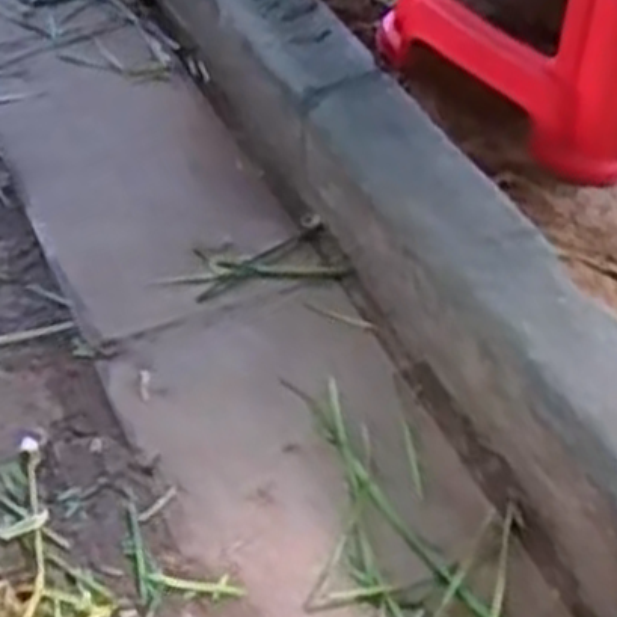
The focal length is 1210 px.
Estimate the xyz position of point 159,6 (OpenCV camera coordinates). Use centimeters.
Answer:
(-17.5, -35.4, 138.9)

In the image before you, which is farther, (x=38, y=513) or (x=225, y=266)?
(x=225, y=266)

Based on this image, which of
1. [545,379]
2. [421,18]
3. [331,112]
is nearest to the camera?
[545,379]

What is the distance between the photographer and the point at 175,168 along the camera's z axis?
120.4 cm

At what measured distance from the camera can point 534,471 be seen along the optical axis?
3.039 feet

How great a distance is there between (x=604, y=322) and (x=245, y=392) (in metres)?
0.30

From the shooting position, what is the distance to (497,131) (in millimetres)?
1163

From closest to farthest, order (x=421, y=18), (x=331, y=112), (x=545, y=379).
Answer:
(x=545, y=379) → (x=331, y=112) → (x=421, y=18)

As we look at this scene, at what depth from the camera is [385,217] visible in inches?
39.86

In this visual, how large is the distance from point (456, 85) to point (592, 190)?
174 millimetres

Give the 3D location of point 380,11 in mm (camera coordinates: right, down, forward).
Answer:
(81, -331, 1330)

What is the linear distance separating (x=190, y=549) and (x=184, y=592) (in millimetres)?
34

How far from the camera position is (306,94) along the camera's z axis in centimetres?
109.1

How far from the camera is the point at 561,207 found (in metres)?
1.10

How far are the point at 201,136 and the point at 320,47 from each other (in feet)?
0.55

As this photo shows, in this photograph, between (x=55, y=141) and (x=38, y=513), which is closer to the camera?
(x=38, y=513)

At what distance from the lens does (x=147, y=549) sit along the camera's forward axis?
90.3 cm

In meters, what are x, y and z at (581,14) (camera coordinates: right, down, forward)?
(0.239, -0.258, 1.054)

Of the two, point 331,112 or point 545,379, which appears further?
point 331,112

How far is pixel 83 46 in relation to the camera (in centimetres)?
132.0

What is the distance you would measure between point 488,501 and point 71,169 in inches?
21.27

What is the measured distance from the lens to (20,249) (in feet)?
3.64

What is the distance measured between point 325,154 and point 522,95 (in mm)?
204
